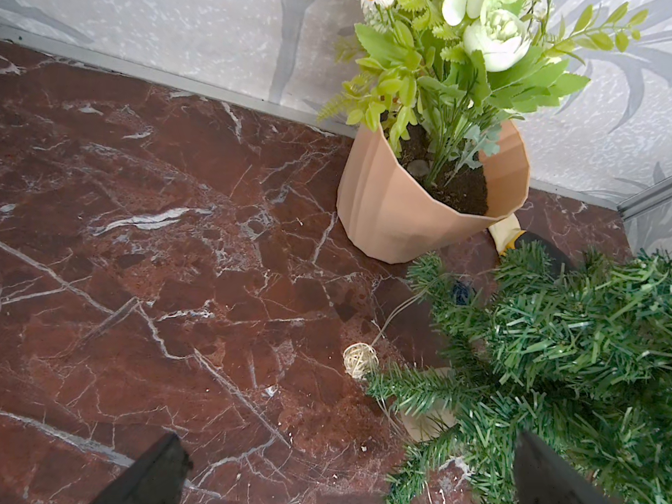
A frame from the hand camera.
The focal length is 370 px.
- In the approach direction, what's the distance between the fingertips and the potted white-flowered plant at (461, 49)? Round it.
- 24 cm
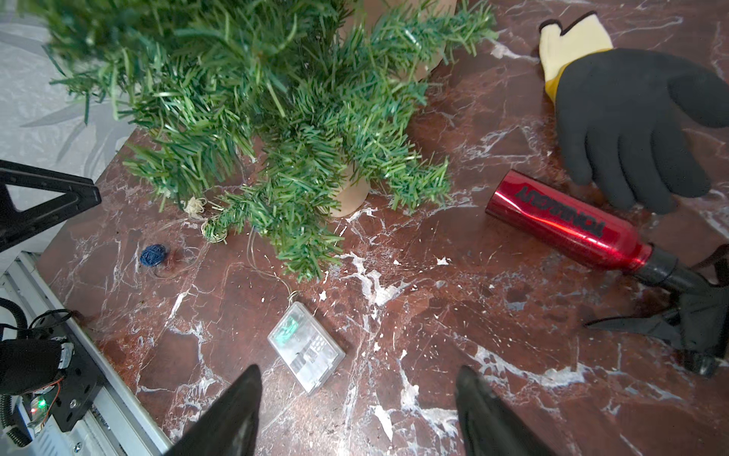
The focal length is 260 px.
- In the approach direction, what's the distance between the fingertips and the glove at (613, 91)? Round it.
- 23 cm
